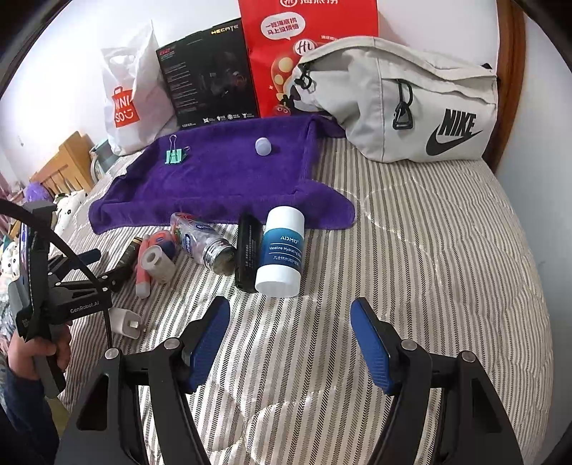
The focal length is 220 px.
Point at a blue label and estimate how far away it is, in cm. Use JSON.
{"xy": [282, 244], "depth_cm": 17.6}
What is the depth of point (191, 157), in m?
0.34
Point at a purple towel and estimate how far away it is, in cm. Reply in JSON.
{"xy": [223, 180], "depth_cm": 28.8}
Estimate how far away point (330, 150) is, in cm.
31.3
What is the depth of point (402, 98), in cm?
19.9
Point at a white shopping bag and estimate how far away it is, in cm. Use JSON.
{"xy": [138, 110], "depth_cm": 33.6}
